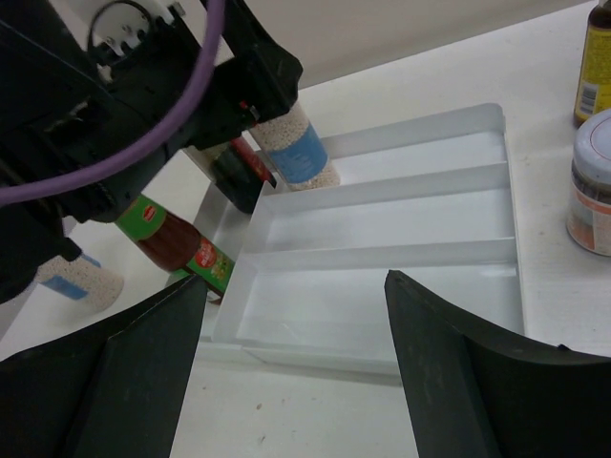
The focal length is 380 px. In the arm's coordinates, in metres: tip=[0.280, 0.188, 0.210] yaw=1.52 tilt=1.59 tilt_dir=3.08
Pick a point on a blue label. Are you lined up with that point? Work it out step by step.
Blue label: at (300, 161)
Going straight down, the gripper lands at: (418, 409)
Gap right in the image ≈ -0.058 m
Gap up in the image ≈ 0.230 m
Image right, in the arm's axes = (cos(yaw), sin(yaw)) = (cos(1.52), sin(1.52)) = (0.051, 0.999)
Image up, in the arm's axes = (-sin(yaw), cos(yaw)) = (-0.999, 0.051)
Move = gap right × image right + gap up × image up = -0.058 × (0.051, 0.999) + 0.230 × (-0.999, 0.051) = (-0.233, -0.046) m
Goal = tip + move = (0.280, 0.188) + (-0.233, -0.046) = (0.047, 0.142) m
Length of the move = √((-0.233)² + (-0.046)²) = 0.237 m
Lined up (within 0.02 m)? 0.237 ≥ 0.02, so no
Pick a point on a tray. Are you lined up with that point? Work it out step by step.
Tray: at (430, 215)
Going straight down, the gripper lands at: (418, 409)
Gap right in the image ≈ 0.047 m
Gap up in the image ≈ 0.172 m
Image right, in the arm's axes = (cos(yaw), sin(yaw)) = (cos(1.52), sin(1.52)) = (0.051, 0.999)
Image up, in the arm's axes = (-sin(yaw), cos(yaw)) = (-0.999, 0.051)
Move = gap right × image right + gap up × image up = 0.047 × (0.051, 0.999) + 0.172 × (-0.999, 0.051) = (-0.169, 0.056) m
Goal = tip + move = (0.280, 0.188) + (-0.169, 0.056) = (0.111, 0.244) m
Length of the move = √((-0.169)² + 0.056²) = 0.178 m
Lined up (within 0.02 m)? 0.178 ≥ 0.02, so no
